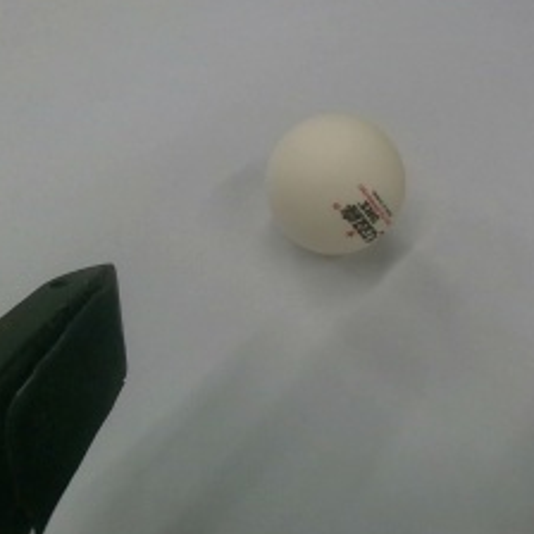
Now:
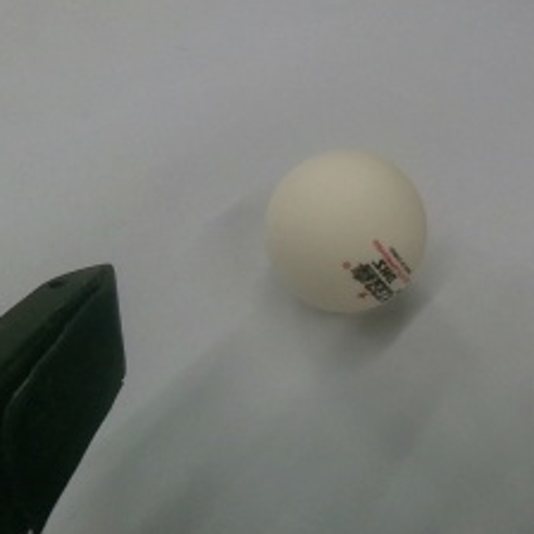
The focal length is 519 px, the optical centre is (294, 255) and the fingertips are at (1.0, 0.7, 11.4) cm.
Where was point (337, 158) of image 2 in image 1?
[326, 119]
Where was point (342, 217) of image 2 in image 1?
[331, 166]
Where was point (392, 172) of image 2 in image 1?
[374, 131]
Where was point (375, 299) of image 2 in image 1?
[361, 238]
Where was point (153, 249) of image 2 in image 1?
[163, 214]
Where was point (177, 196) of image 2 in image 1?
[184, 168]
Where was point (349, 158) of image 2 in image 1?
[337, 119]
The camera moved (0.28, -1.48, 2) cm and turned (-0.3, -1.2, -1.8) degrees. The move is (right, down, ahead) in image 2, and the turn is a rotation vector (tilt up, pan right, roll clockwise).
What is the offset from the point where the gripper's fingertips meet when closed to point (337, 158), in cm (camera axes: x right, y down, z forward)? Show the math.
In image 1: (326, 119)
Lens distortion: small
With the camera's turn undone = (326, 119) rotated by (0.3, 1.2, 1.8) degrees = (341, 117)
Disparity in y = 117 - 158 = -41 px
Pixels from centre = 117 - 255 = -138 px
Depth = (focal length * move down - pixels from centre * move ahead) / disparity = (519 * (-1.48) - (-138) * 2) / (-41) = (-768.12 - (-276)) / (-41) = -492.12 / (-41) = 12.0 cm
Right of the camera = (x - centre x) * depth / focal length = (337 - 294) * 12.0 / 519 = 1.0 cm
Down from the camera = (y - centre y) * depth / focal length = (158 - 255) * 12.0 / 519 = -2.2 cm
Offset = (right, down, depth) - fingertips = (1.0, -2.2, 12.0) - (1.0, 0.7, 11.4) = (0.0, -2.9, 0.6) cm
Is that point where the fingertips would close? no
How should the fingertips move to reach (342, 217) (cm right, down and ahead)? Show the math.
In image 1: (331, 166)
Lens distortion: small
With the camera's turn undone = (331, 166) rotated by (0.3, 1.2, 1.8) degrees = (345, 164)
Disparity in y = 164 - 217 = -53 px
Pixels from centre = 164 - 255 = -91 px
Depth = (focal length * move down - pixels from centre * move ahead) / disparity = (519 * (-1.48) - (-91) * 2) / (-53) = (-768.12 - (-182)) / (-53) = -586.12 / (-53) = 11.1 cm
Right of the camera = (x - centre x) * depth / focal length = (342 - 294) * 11.1 / 519 = 1.0 cm
Down from the camera = (y - centre y) * depth / focal length = (217 - 255) * 11.1 / 519 = -0.8 cm
Offset = (right, down, depth) - fingertips = (1.0, -0.8, 11.1) - (1.0, 0.7, 11.4) = (0.0, -1.5, -0.3) cm
Is that point where the fingertips would close? maybe
